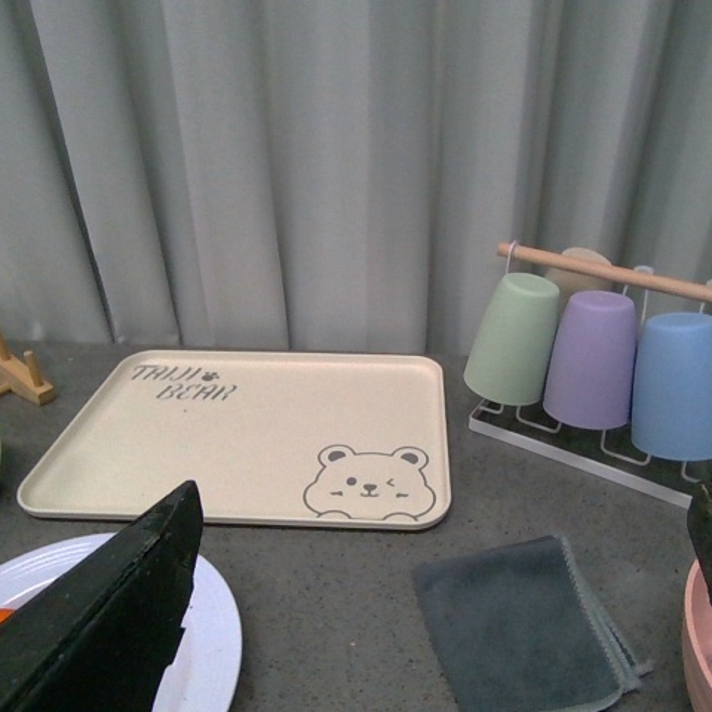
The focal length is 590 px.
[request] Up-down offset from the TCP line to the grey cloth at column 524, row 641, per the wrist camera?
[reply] Down 28.4 cm.
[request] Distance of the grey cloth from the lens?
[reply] Approximately 38.8 cm.
